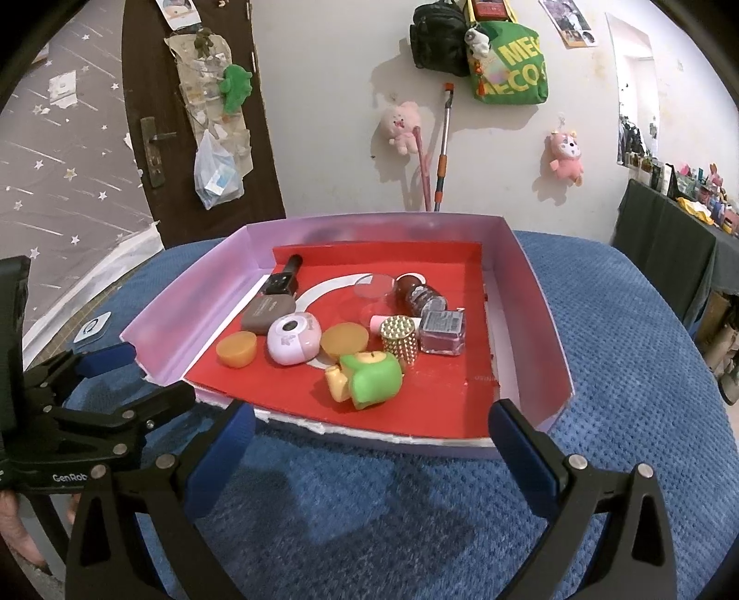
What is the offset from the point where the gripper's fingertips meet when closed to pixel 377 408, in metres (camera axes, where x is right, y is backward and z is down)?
(0.004, -0.056, 0.023)

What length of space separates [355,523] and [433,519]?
0.042 metres

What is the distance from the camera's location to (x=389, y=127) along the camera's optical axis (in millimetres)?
985

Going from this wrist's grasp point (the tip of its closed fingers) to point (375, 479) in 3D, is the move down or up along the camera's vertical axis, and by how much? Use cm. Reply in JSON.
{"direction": "down", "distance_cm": 5.7}

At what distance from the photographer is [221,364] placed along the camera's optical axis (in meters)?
0.234

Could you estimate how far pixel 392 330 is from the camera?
0.663 feet

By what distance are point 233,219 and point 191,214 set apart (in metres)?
0.247

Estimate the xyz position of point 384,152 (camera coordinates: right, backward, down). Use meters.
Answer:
(0.062, -1.145, -0.774)

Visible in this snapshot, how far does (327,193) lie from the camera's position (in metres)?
1.344

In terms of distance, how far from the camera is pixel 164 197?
684 millimetres

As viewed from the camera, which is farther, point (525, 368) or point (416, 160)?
point (416, 160)

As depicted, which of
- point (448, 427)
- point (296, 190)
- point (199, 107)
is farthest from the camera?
point (296, 190)

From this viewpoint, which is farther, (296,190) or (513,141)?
(296,190)

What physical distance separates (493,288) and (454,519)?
0.222 metres

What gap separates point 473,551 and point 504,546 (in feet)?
0.058

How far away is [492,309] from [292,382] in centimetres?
18.8

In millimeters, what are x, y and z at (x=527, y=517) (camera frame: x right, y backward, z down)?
(88, -112, 111)

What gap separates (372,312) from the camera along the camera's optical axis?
27.0 cm

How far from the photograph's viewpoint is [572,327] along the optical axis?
0.220m

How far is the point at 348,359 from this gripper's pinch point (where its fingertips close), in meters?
0.051

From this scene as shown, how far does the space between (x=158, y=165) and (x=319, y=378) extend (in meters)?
0.942

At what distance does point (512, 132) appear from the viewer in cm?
92.0

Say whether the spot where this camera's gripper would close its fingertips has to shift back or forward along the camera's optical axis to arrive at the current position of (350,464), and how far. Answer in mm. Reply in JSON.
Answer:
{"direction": "forward", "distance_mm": 28}

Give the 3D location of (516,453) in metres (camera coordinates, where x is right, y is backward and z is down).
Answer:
(0.050, -0.081, 0.046)

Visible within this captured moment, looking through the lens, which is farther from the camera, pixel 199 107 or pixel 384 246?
pixel 199 107

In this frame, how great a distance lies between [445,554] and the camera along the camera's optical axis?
0.107m

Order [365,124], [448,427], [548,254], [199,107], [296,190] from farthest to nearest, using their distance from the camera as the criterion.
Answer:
[296,190], [365,124], [199,107], [548,254], [448,427]
